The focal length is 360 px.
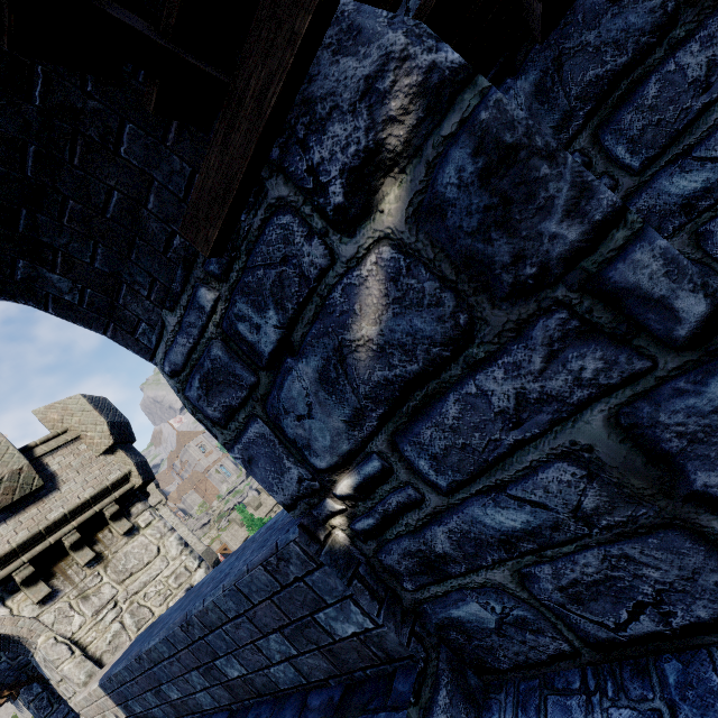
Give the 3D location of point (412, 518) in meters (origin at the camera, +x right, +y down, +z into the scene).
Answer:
(0.28, 0.85, 1.92)

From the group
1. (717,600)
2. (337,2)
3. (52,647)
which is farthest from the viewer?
(52,647)

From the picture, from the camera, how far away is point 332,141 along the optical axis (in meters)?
1.38

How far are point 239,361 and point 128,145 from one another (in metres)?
1.13

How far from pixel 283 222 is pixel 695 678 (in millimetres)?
2575

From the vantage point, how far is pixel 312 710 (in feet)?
8.35

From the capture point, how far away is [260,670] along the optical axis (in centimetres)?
298

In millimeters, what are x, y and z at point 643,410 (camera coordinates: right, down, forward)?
(1011, 181, 1276)

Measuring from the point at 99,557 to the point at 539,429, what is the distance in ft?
38.7

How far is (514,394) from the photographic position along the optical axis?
1.45 m

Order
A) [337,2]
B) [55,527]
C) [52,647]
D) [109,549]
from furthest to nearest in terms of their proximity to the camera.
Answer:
1. [109,549]
2. [55,527]
3. [52,647]
4. [337,2]

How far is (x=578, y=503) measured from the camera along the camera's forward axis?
1.50 metres

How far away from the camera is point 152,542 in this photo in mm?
10102

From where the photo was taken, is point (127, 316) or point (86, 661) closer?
point (127, 316)

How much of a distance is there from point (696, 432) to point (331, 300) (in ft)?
4.73

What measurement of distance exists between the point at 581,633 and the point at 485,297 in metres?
1.71

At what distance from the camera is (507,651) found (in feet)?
6.52

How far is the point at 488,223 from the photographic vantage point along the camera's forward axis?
126 cm

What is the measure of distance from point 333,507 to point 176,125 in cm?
210

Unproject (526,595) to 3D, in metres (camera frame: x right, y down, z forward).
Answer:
(0.84, 1.18, 1.79)

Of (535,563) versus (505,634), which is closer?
(535,563)

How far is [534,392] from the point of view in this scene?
1.41 meters
